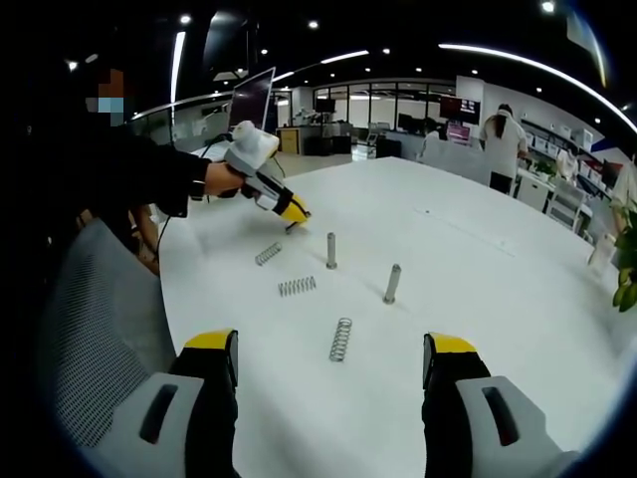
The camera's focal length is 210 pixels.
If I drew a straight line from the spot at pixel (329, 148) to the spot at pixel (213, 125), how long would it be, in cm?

about 340.0 cm

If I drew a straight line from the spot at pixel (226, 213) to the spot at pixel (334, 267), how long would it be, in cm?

about 34.7 cm

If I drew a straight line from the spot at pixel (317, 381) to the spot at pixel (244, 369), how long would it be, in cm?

about 7.9 cm

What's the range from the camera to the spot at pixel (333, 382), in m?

about 0.177 m

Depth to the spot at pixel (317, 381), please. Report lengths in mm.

about 178 mm

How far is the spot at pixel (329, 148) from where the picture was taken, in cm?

about 479.7 cm

